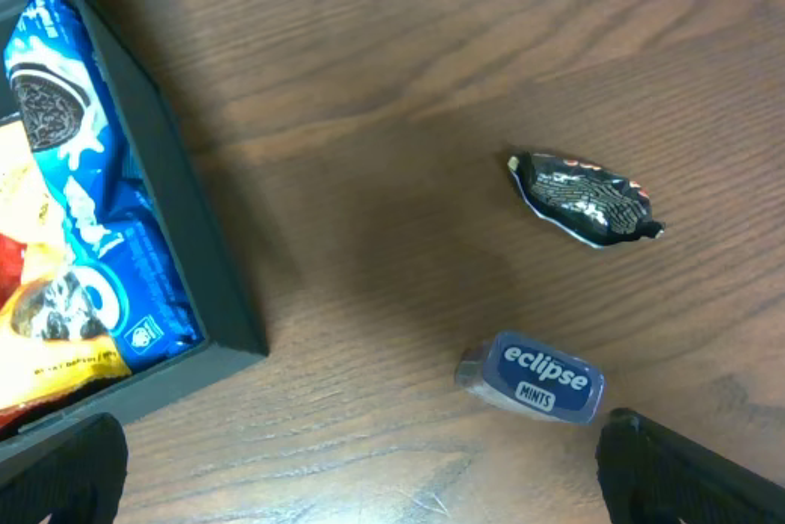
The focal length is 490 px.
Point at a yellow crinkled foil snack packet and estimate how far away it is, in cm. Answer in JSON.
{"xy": [49, 352], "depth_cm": 21.2}
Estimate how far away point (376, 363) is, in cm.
24.9
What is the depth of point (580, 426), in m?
0.235
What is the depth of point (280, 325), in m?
0.256
